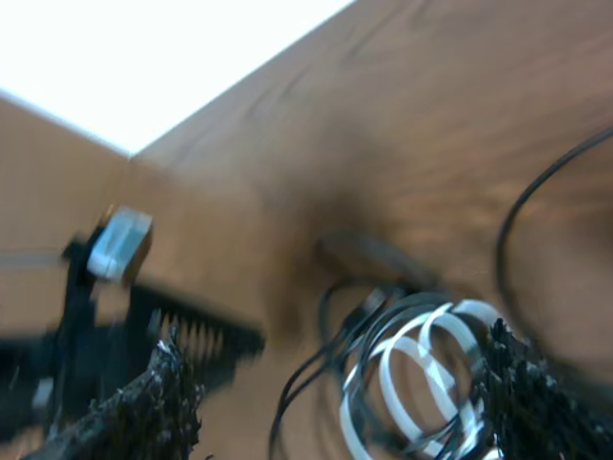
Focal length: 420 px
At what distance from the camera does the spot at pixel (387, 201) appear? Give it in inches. About 13.9 in from the camera.
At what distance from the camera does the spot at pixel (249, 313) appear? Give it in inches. About 17.3 in from the camera.
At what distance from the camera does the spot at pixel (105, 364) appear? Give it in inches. About 8.0 in from the camera.
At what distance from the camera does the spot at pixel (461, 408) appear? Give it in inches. About 9.6 in from the camera.
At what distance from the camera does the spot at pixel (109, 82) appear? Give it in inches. About 30.8 in from the camera.
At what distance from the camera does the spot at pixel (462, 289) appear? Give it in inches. About 10.8 in from the camera.
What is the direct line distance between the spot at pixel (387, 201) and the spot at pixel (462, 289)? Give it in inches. About 4.3 in apart.
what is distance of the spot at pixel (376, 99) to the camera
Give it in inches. Estimated at 16.4 in.
